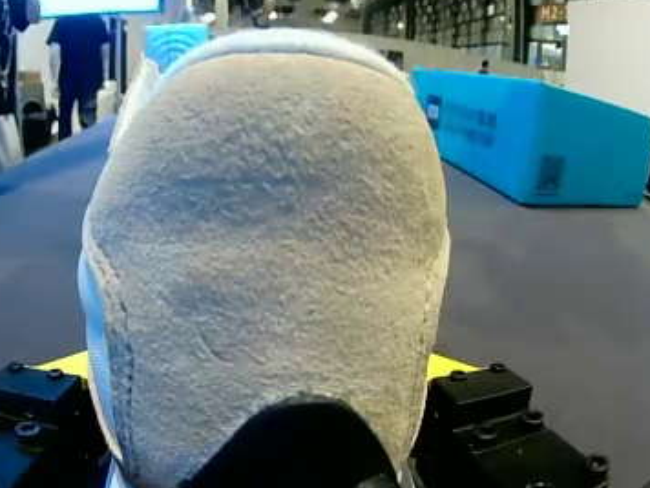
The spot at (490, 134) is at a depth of 0.455 m.
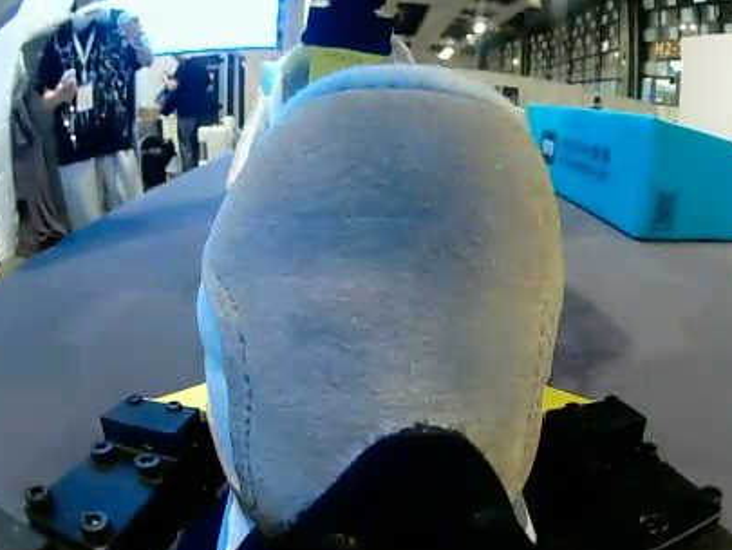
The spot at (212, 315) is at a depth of 0.063 m.
